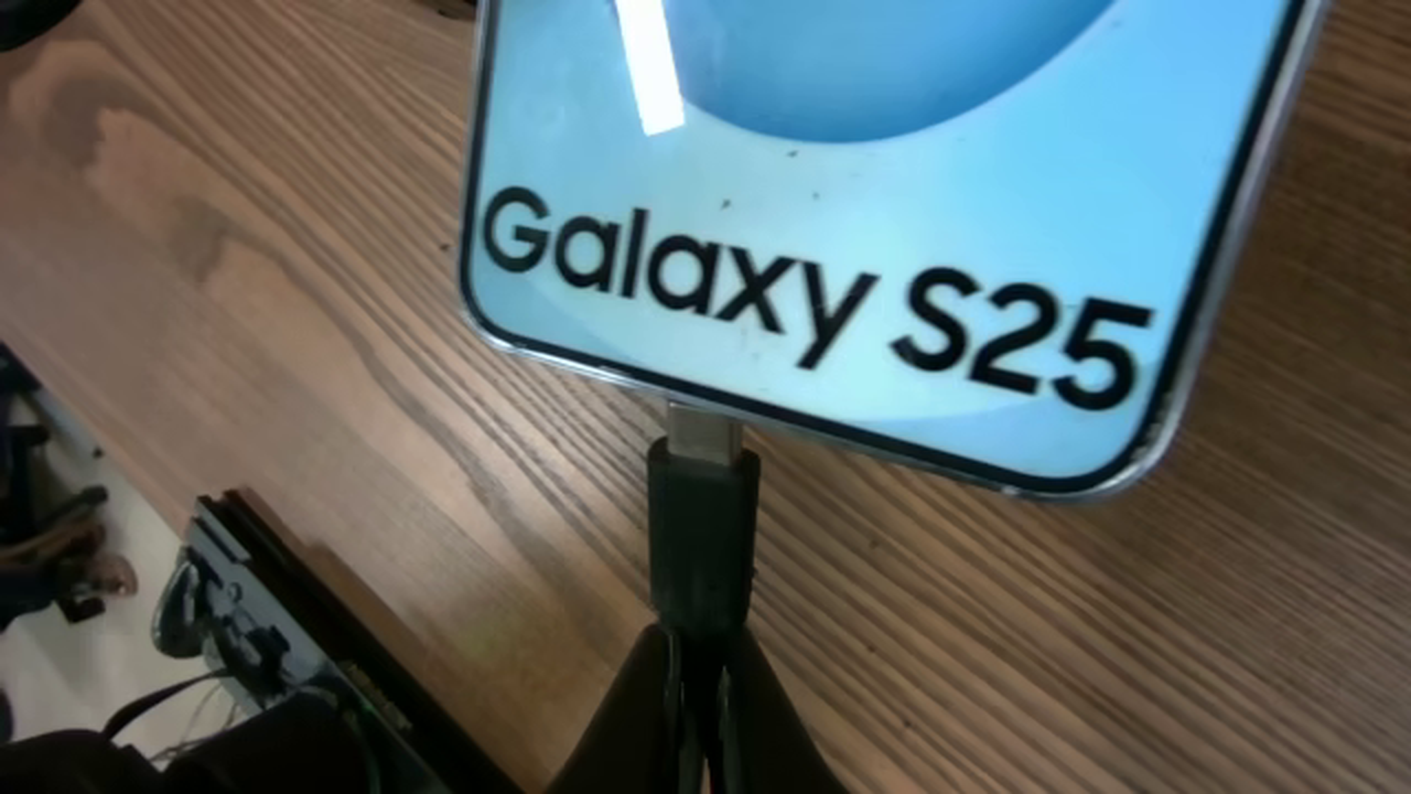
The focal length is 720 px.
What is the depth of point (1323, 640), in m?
0.185
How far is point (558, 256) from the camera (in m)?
0.074
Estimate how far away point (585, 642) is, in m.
0.287
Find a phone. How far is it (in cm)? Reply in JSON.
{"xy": [854, 219], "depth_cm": 6.2}
